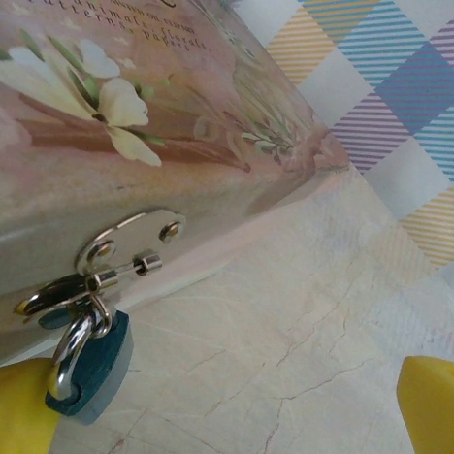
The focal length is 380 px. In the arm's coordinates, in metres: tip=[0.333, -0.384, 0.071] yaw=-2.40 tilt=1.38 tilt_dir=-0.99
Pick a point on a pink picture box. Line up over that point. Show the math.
Pink picture box: at (48, 136)
Going straight down, the gripper lands at: (124, 442)
Offset right in the picture: about -0.060 m
Offset up in the picture: about 0.003 m
Picture right, in the arm's axes = (cos(yaw), sin(yaw)) = (cos(-2.40), sin(-2.40)) = (-0.737, -0.675)
Picture up, in the arm's axes = (-sin(yaw), cos(yaw)) = (0.675, -0.737)
Move = offset right * picture right + offset up * picture up = -0.060 * (-0.737, -0.675) + 0.003 * (0.675, -0.737) = (0.046, 0.038) m
New position = tip + move = (0.333, -0.384) + (0.046, 0.038) = (0.379, -0.346) m
Distance to move = sqrt(0.046^2 + 0.038^2) = 0.060 m
Lined up before the move (within 0.02 m)? 0.060 >= 0.02, so no
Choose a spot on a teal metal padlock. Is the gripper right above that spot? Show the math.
Teal metal padlock: at (94, 372)
Going straight down, the gripper lands at: (124, 442)
Offset right in the picture: about -0.029 m
Offset up in the picture: about -0.006 m, after correcting for the viewing angle (in raw pixels, the point is above the landing spot)
Picture right, in the arm's axes = (cos(yaw), sin(yaw)) = (cos(-2.40), sin(-2.40)) = (-0.737, -0.675)
Picture up, in the arm's axes = (-sin(yaw), cos(yaw)) = (0.675, -0.737)
Move = offset right * picture right + offset up * picture up = -0.029 * (-0.737, -0.675) + (-0.006) * (0.675, -0.737) = (0.017, 0.024) m
New position = tip + move = (0.333, -0.384) + (0.017, 0.024) = (0.350, -0.360) m
Distance to move = sqrt(0.017^2 + 0.024^2) = 0.029 m
Lined up (within 0.02 m)? 0.029 >= 0.02, so no
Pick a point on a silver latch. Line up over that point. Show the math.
Silver latch: at (130, 236)
Going straight down, the gripper lands at: (124, 442)
Offset right in the picture: about -0.040 m
Offset up in the picture: about 0.003 m
Picture right, in the arm's axes = (cos(yaw), sin(yaw)) = (cos(-2.40), sin(-2.40)) = (-0.737, -0.675)
Picture up, in the arm's axes = (-sin(yaw), cos(yaw)) = (0.675, -0.737)
Move = offset right * picture right + offset up * picture up = -0.040 * (-0.737, -0.675) + 0.003 * (0.675, -0.737) = (0.032, 0.025) m
New position = tip + move = (0.333, -0.384) + (0.032, 0.025) = (0.365, -0.359) m
Distance to move = sqrt(0.032^2 + 0.025^2) = 0.041 m
Lined up before the move (within 0.02 m)? 0.041 >= 0.02, so no
